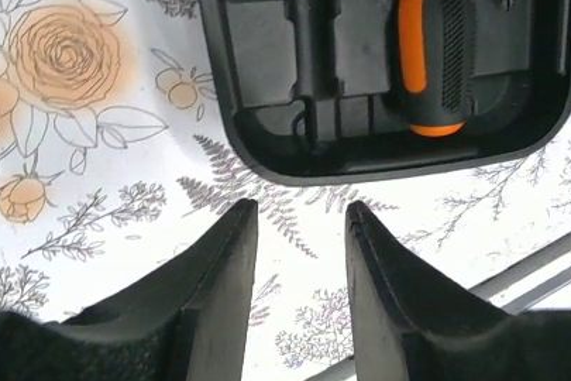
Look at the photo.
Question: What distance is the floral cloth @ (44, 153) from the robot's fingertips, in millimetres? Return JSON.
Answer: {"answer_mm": 112}

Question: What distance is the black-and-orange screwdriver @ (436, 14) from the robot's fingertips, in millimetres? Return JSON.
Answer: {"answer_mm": 90}

